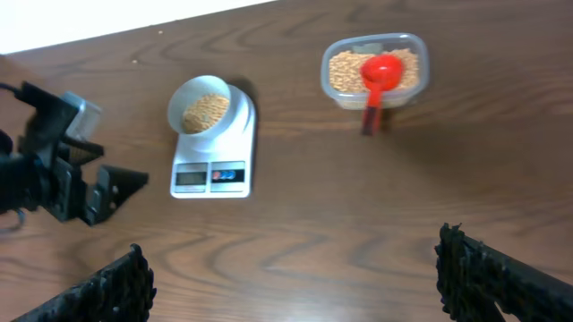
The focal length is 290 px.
the scoop left/right from fingers (centimeters; use signs: + is right)	15.4
forward fingertip travel left to the scoop (centimeters)	41.0
